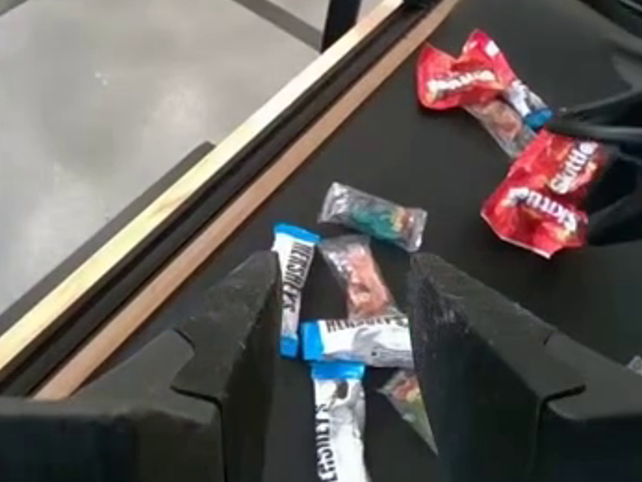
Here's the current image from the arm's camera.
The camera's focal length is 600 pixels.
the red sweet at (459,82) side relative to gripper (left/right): right
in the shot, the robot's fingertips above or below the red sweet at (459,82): below
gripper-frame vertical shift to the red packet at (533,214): 12.0 centimetres down
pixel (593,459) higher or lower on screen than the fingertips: lower
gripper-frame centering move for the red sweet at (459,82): 12.9 centimetres right and 4.2 centimetres down
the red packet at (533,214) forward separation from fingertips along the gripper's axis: 31.1 centimetres
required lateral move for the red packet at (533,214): right
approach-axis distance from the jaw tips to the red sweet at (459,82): 41.5 centimetres
